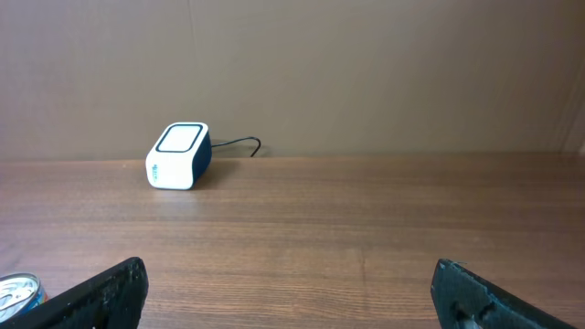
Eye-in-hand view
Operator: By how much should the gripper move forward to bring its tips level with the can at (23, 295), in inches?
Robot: 5.3 in
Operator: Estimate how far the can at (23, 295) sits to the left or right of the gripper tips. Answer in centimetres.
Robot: left by 26.2 cm
